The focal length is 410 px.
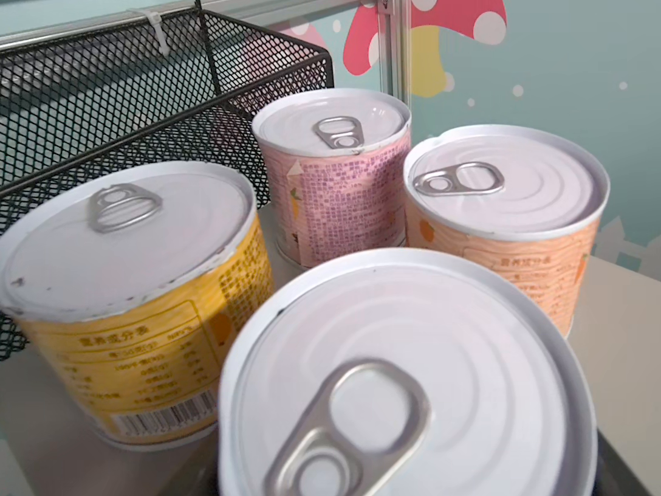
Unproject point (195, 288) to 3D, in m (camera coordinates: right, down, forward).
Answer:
(-0.036, 0.010, 0.124)

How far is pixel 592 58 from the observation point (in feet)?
1.410

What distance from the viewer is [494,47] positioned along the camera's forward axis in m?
0.507

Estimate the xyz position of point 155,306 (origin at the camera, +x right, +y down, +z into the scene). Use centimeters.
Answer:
(-4.5, 1.4, 12.0)

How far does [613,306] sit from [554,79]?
417 millimetres

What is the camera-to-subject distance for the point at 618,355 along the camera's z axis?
5.83 inches

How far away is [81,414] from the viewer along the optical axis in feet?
0.556

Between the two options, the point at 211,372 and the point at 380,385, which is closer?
the point at 380,385

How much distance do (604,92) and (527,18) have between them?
0.131m

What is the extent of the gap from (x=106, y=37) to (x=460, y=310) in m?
0.335

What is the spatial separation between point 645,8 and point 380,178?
43.2cm

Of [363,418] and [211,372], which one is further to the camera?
[211,372]

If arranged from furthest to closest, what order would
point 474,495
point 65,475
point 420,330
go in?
point 65,475 > point 420,330 > point 474,495

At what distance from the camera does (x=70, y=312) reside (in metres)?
0.117

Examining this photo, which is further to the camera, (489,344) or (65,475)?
(65,475)

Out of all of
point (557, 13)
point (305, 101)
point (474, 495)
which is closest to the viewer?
point (474, 495)

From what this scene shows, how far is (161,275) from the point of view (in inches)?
4.89

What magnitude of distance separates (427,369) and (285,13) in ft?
1.401

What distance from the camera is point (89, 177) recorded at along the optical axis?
8.00 inches

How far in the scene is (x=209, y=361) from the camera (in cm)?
13.9

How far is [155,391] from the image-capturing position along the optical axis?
137mm

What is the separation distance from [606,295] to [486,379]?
4.99 inches

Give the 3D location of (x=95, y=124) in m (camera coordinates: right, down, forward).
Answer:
(-0.177, -0.091, 0.345)
